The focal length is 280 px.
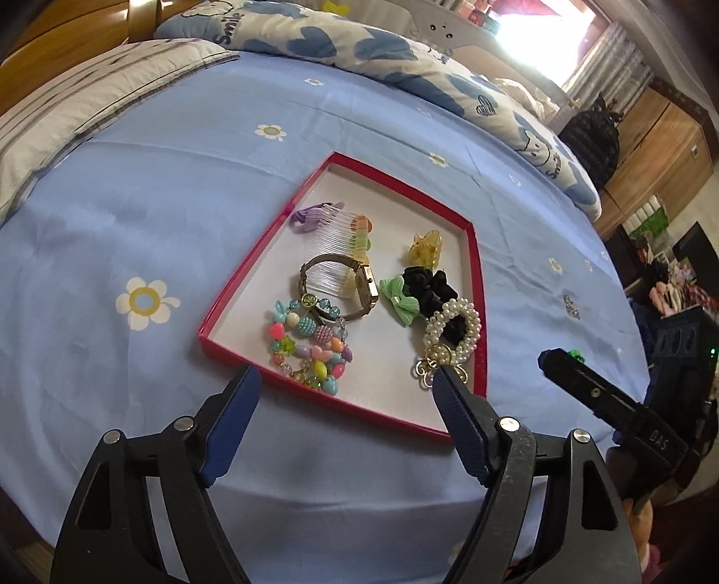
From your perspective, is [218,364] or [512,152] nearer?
[218,364]

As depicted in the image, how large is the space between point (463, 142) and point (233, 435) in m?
0.79

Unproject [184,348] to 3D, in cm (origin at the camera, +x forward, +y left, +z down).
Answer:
(15.8, 10.7, 3.5)

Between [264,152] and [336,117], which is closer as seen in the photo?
[264,152]

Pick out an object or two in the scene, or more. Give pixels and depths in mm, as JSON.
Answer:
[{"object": "red tray", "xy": [252, 256], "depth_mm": 194}, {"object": "beads", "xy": [308, 346], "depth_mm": 197}]

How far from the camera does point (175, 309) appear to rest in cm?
17.1

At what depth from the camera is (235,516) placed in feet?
0.38

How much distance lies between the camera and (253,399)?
0.10 meters

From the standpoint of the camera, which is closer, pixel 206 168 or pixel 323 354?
pixel 323 354

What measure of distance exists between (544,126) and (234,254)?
143.4cm

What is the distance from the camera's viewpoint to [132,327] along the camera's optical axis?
0.15 m

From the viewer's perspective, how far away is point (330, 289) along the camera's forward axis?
232mm

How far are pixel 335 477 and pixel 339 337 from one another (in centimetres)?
10.0

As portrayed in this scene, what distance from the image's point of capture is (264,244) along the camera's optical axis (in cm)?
21.1

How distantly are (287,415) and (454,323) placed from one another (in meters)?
0.16

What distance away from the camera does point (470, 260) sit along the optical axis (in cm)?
31.2

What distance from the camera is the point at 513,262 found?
386 millimetres

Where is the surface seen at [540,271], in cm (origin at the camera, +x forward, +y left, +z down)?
(41.7, -35.4, -4.4)
